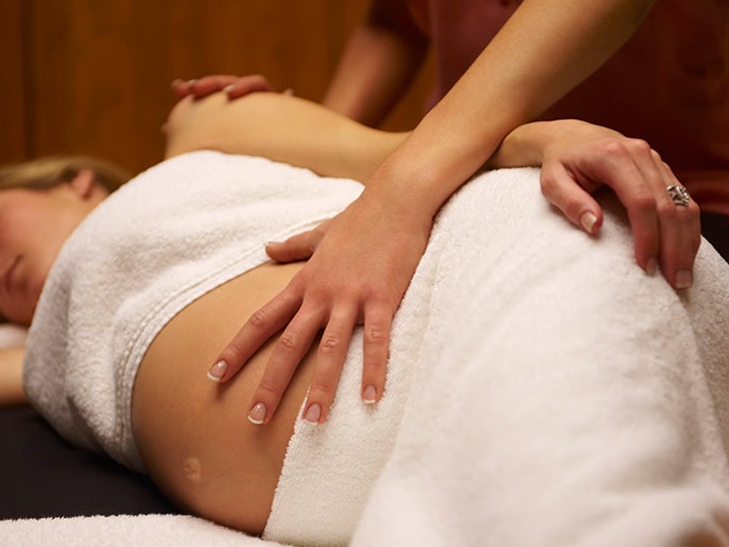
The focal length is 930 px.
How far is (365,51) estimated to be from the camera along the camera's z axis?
1.54 meters

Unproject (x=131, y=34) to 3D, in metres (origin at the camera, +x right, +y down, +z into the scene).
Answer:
(-0.68, -0.70, 2.72)

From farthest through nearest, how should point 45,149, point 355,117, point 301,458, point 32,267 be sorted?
point 45,149 > point 355,117 > point 32,267 > point 301,458

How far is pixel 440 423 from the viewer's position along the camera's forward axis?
24.0 inches

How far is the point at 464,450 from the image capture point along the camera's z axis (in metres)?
0.58

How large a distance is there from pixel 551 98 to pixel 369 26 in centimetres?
76

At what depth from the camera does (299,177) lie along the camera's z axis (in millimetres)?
1001

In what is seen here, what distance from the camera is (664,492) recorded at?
53 cm

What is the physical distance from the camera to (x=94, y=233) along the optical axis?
3.26ft

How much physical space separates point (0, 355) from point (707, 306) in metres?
1.01

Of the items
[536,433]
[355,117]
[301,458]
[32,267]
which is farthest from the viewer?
[355,117]

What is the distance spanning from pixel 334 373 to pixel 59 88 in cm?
229

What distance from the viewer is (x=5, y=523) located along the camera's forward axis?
0.79 metres

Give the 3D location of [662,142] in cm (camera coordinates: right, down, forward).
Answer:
(36, -16, 113)

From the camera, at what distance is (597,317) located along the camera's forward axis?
59 centimetres

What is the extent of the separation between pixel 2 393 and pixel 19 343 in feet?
0.46

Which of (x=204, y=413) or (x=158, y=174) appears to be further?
(x=158, y=174)

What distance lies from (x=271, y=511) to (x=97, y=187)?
82 centimetres

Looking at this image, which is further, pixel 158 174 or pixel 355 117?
pixel 355 117

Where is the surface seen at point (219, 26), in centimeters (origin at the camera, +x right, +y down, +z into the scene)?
(-43, -73, 275)

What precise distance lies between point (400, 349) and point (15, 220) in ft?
2.62

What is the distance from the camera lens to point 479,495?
1.84 feet

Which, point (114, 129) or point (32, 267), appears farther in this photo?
point (114, 129)
